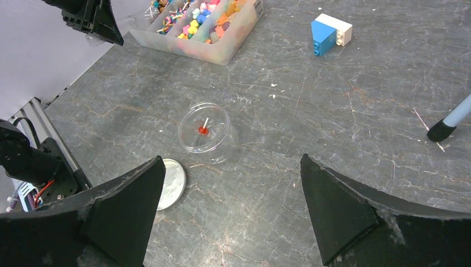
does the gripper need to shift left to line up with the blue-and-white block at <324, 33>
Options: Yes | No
No
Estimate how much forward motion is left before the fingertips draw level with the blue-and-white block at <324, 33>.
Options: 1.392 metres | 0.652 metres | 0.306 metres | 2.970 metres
0.306 metres
